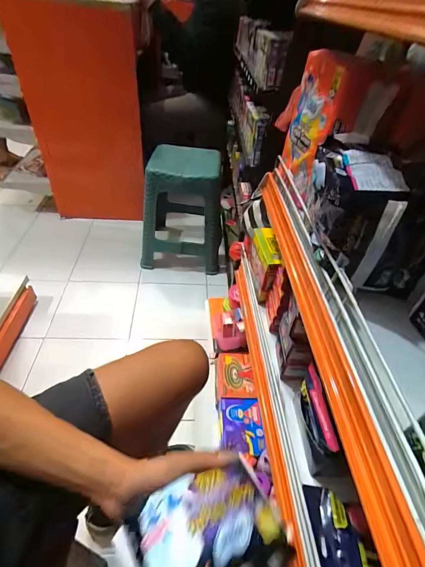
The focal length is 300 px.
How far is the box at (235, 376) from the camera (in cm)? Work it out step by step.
Endpoints: (235, 353), (235, 398)
Real span ≈ 12.7 cm
Apparent span = 398 - 353 = 45 px
Depth = focal length · real span / apparent span = 300 · 12.7 / 45 = 84.7 cm
